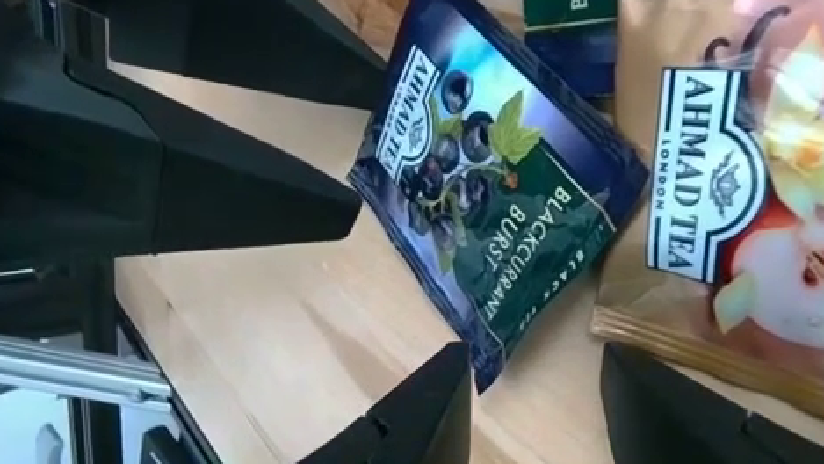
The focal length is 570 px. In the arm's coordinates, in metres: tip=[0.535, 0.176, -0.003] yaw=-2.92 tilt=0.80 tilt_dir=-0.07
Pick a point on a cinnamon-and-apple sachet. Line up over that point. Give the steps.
Cinnamon-and-apple sachet: at (816, 195)
Spot straight below the gripper: (547, 363)
Offset right in the image ≈ 0.044 m
Offset up in the image ≈ 0.033 m
Image right, in the arm's axes = (cos(yaw), sin(yaw)) = (cos(-2.92), sin(-2.92)) = (-0.976, -0.220)
Image up, in the arm's axes = (-sin(yaw), cos(yaw)) = (0.220, -0.976)
Move = offset right × image right + offset up × image up = 0.044 × (-0.976, -0.220) + 0.033 × (0.220, -0.976) = (-0.036, -0.042) m
New position = tip + move = (0.535, 0.176) + (-0.036, -0.042) = (0.499, 0.134) m
Length of the move = √((-0.036)² + (-0.042)²) = 0.055 m
Lined up already (within 0.02 m)? 0.055 ≥ 0.02, so no
